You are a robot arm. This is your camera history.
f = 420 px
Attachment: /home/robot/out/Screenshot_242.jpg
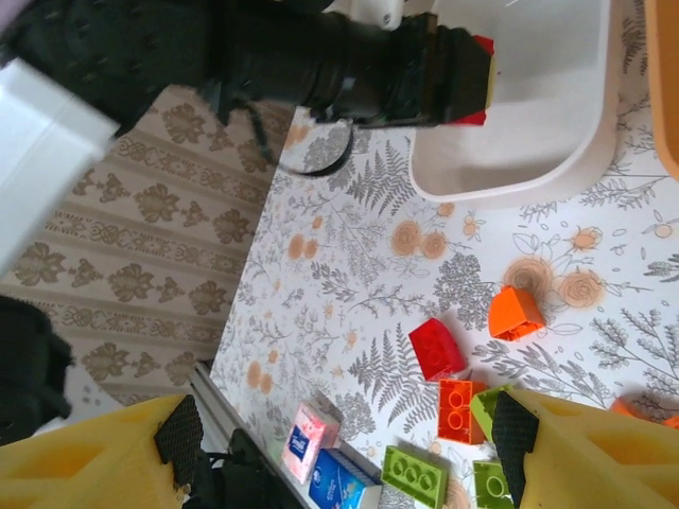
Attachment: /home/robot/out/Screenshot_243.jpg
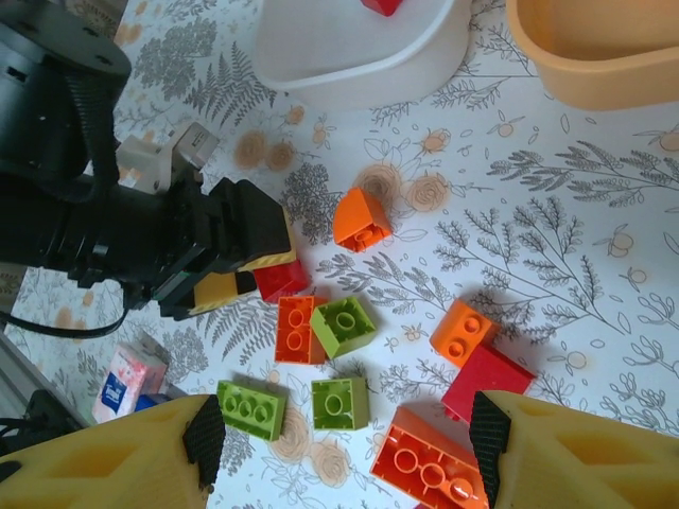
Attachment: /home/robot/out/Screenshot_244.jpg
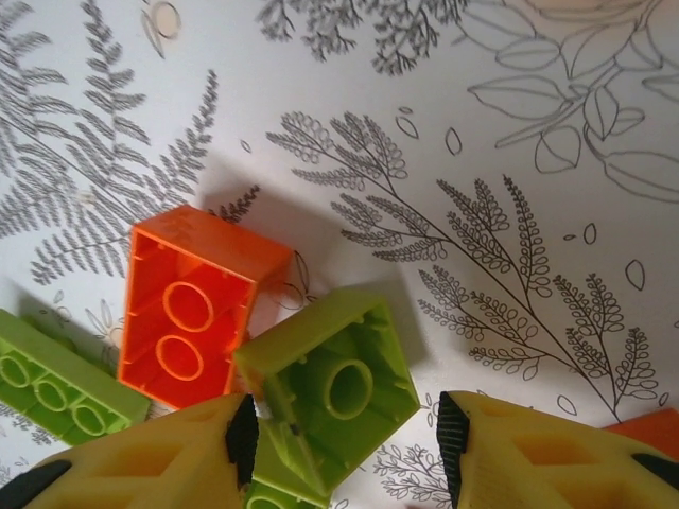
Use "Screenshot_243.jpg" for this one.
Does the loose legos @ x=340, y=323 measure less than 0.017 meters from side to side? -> Nope.
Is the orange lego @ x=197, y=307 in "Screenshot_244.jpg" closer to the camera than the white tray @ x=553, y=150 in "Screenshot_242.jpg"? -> Yep.
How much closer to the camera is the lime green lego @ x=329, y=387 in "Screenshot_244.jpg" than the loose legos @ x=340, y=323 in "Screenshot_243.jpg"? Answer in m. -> 0.187
